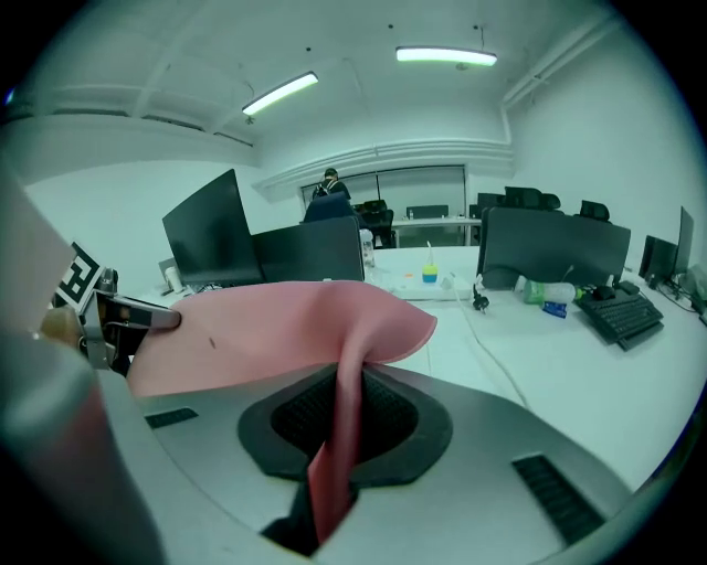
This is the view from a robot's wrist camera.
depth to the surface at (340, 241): 0.507 metres
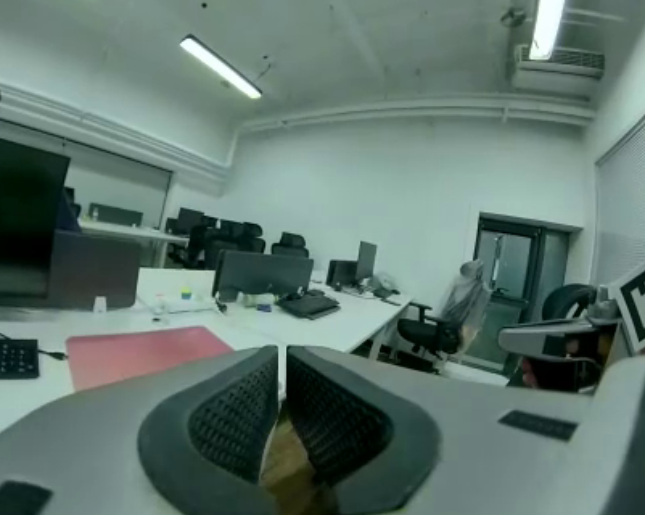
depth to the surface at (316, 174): 3.343 metres
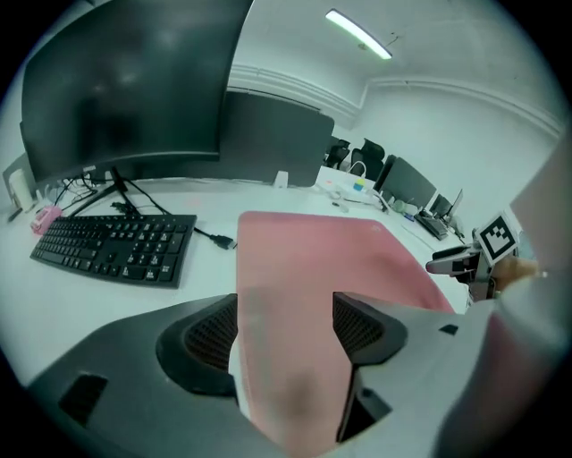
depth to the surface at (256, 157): 0.348 metres
